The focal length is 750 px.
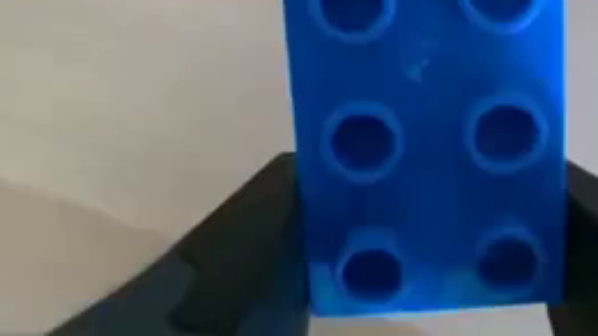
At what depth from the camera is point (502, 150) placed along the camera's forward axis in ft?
0.276

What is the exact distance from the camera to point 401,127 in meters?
0.084

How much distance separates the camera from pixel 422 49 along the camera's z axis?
0.081m

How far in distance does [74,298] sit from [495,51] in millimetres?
101

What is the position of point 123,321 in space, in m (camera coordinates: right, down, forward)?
(-0.015, 0.013, 0.066)

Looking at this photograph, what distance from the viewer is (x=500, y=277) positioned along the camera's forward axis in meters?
0.089

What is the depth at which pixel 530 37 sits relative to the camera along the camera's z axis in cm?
8.0

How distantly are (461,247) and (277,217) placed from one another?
0.071 ft

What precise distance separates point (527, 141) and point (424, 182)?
0.042 feet

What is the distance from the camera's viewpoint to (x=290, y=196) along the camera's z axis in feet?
0.309

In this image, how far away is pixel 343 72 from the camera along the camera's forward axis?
8.3 cm

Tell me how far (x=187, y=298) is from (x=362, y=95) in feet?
0.096

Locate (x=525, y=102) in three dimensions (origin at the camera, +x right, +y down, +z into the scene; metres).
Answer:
(0.025, -0.007, 0.081)

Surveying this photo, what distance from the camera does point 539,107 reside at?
8.1 cm

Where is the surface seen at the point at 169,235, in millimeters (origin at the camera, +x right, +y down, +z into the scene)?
(-25, 13, 147)

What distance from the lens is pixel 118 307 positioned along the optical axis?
0.069m

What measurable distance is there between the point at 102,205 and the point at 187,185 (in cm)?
1.7

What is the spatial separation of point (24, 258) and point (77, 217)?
0.043 feet
